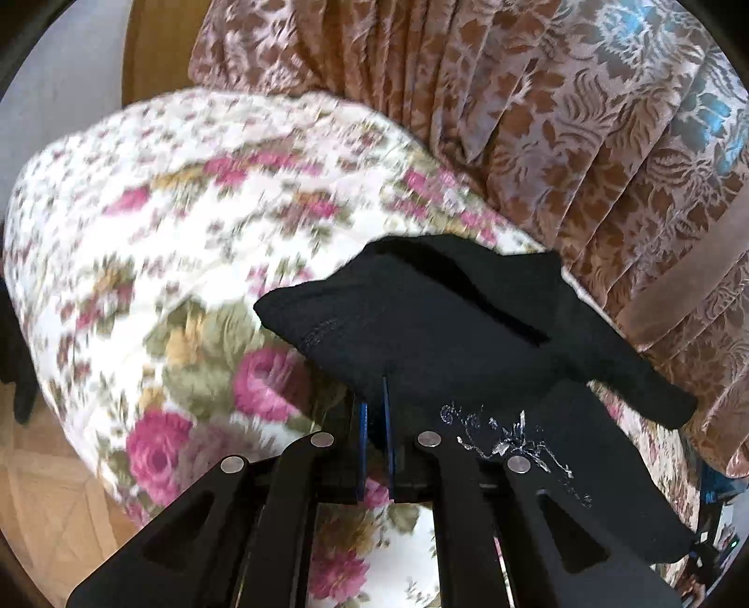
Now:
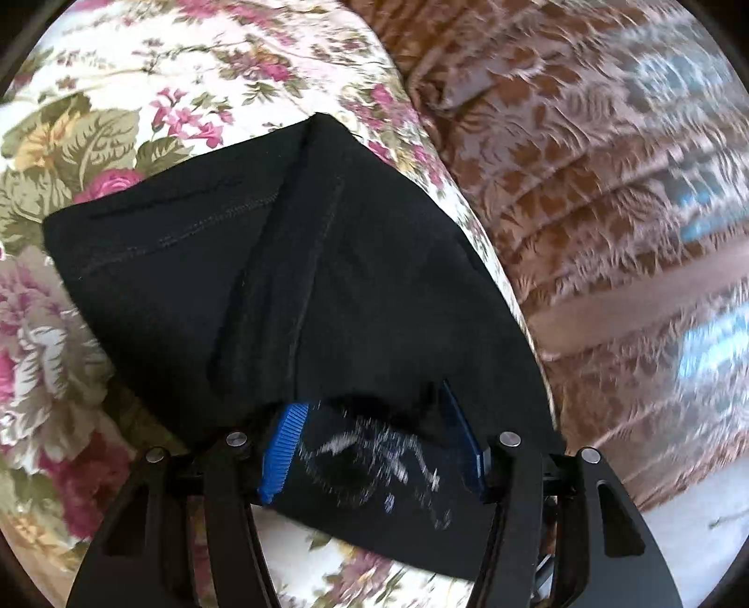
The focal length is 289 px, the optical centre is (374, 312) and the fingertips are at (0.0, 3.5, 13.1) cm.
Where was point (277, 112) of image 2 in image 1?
[340, 250]
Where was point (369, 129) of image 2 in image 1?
[416, 222]
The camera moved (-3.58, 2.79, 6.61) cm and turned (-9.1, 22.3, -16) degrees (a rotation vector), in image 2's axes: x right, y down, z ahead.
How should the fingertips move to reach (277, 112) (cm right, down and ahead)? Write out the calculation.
In image 1: (340, 250)
Lens distortion: too large to triangulate
Depth by eye ≈ 16.9 cm
Right of the camera ≈ -7.3 cm
Down from the camera ≈ -15.0 cm
From the fingertips = (right, down, depth) - fingertips = (-7.3, -15.0, 16.9) - (0.0, 3.5, 13.1) = (-7.3, -18.5, 3.8) cm
Between the fingers? no
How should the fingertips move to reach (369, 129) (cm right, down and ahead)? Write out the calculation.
In image 1: (416, 222)
Lens distortion: too large to triangulate
Depth by eye ≈ 26.2 cm
Right of the camera ≈ -0.5 cm
Down from the camera ≈ -19.5 cm
From the fingertips = (right, down, depth) - fingertips = (-0.5, -19.5, 26.2) - (0.0, 3.5, 13.1) = (-0.5, -23.0, 13.1) cm
Between the fingers? no
